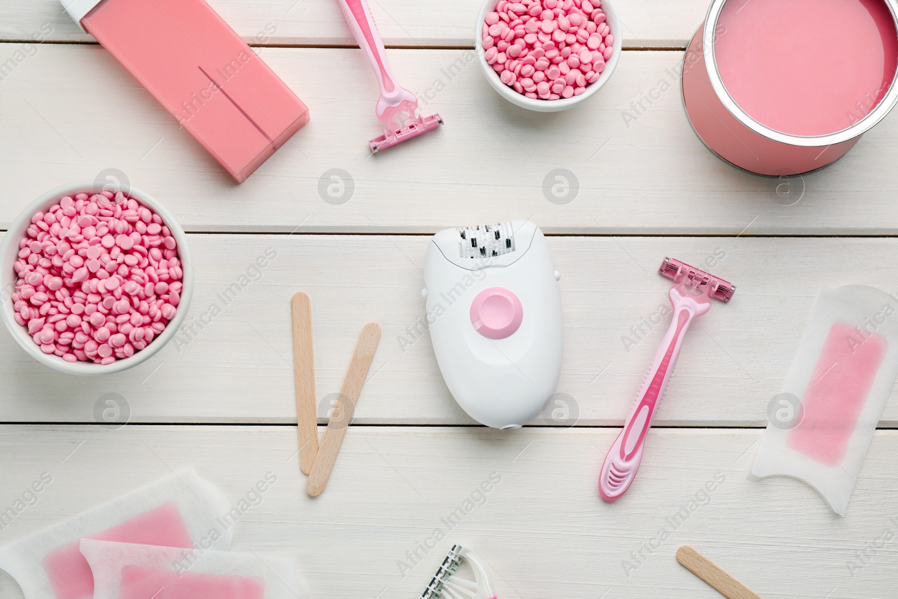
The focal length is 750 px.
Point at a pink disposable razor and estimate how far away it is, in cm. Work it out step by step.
Location: (660, 373)
Edges: (608, 500), (701, 270)
Span in the image = √((701 - 608)² + (500 - 270)²) = 248 px
Real span ≈ 13.4 cm
Depth = focal length × real span / span in the image = 750 × 13.4 / 248 = 40.5 cm
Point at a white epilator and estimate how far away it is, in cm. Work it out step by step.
Location: (496, 320)
Edges: (483, 224), (510, 428)
Span in the image = √((510 - 483)² + (428 - 224)²) = 206 px
Real span ≈ 10.4 cm
Depth = focal length × real span / span in the image = 750 × 10.4 / 206 = 37.9 cm
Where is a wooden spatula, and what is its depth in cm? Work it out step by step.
Location: (305, 381)
Edges: (301, 291), (308, 472)
Span in the image = √((308 - 301)² + (472 - 291)²) = 181 px
Real span ≈ 9.9 cm
Depth = focal length × real span / span in the image = 750 × 9.9 / 181 = 41.0 cm
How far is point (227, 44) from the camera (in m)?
0.394
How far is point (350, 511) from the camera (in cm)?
41.1
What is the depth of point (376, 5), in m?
0.415
